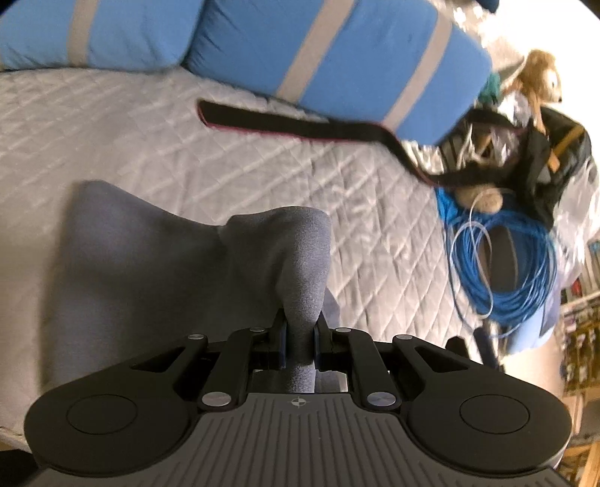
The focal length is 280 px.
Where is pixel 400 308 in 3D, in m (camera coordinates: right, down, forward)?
(0.161, 0.094, 0.418)

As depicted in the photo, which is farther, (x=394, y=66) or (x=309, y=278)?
(x=394, y=66)

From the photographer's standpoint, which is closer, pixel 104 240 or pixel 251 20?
pixel 104 240

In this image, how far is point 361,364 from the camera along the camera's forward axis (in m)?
0.07

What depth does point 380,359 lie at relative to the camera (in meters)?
0.08

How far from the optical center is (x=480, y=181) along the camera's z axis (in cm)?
56.2

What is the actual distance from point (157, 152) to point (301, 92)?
0.925 ft

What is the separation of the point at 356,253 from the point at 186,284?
253 millimetres

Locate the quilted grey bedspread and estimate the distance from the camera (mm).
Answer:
[225, 157], 383 mm

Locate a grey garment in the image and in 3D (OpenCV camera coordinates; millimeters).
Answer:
[158, 270], at (-146, 21, 260)

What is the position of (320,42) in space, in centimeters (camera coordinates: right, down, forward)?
(3.5, -35.0, 37.3)

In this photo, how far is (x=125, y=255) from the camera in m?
0.25

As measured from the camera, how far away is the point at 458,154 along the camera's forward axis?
569 millimetres

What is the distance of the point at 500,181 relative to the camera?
1.806ft

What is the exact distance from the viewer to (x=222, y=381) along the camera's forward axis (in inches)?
2.55

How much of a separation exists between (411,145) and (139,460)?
2.158ft

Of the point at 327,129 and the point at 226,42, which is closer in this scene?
the point at 226,42

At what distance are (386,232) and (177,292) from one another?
1.158 ft

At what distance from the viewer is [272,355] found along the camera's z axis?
9.2 centimetres
